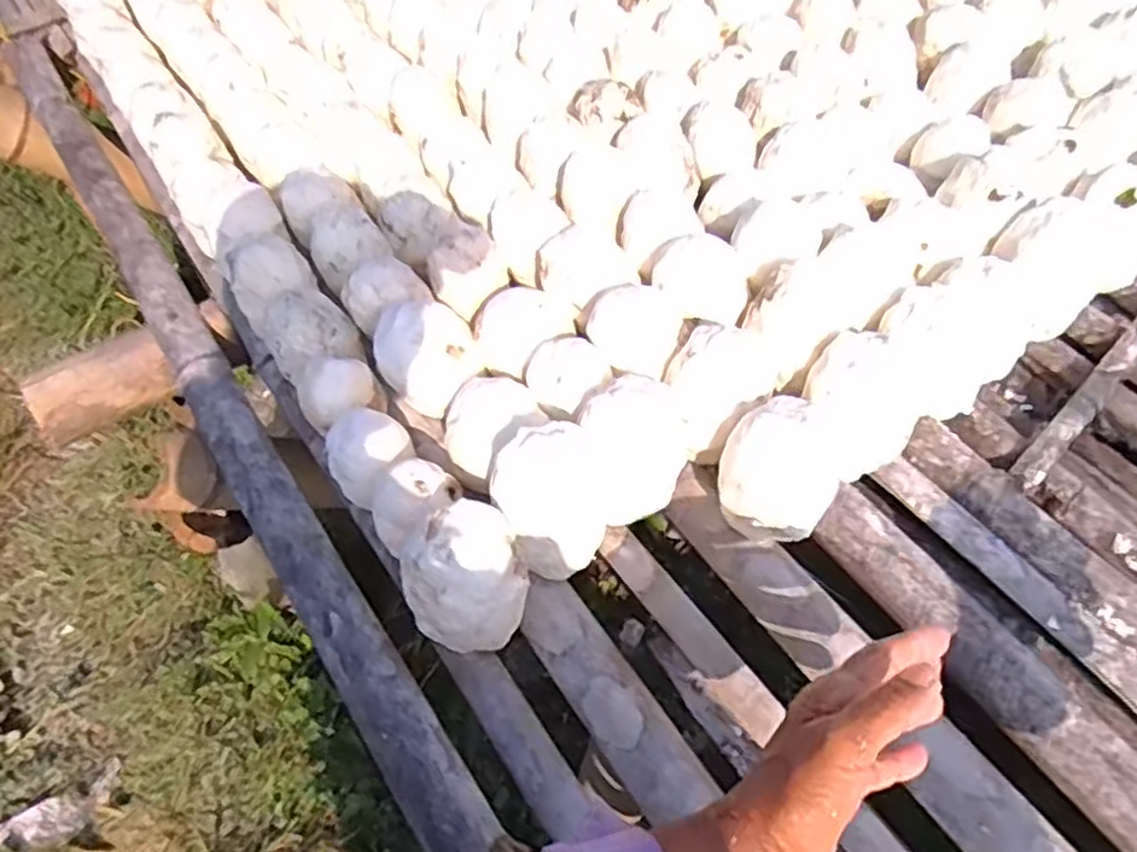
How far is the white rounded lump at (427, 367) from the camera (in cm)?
64.2
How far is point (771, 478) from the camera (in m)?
0.53
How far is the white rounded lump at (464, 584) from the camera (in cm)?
52.9
